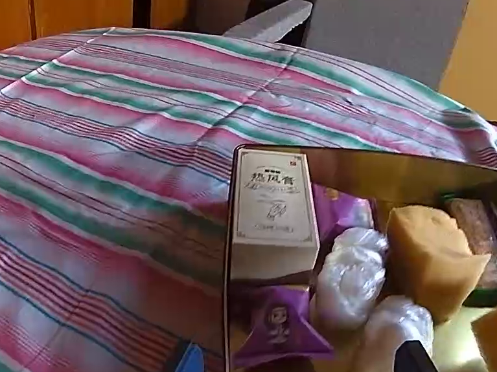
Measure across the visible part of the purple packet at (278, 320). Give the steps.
Physical size ≈ 4.0 cm
Edge pixels: (274, 286), (283, 358)
Apparent size = √((283 − 274)² + (358 − 286)²) = 73 px
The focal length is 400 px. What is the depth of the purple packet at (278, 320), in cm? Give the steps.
Depth = focal length × physical size ÷ apparent size = 400 × 4.0 ÷ 73 = 21.9 cm
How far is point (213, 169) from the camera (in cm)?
34.5
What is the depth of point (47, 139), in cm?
34.4
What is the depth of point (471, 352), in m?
0.255
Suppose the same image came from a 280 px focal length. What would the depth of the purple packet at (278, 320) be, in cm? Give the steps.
Depth = focal length × physical size ÷ apparent size = 280 × 4.0 ÷ 73 = 15.3 cm
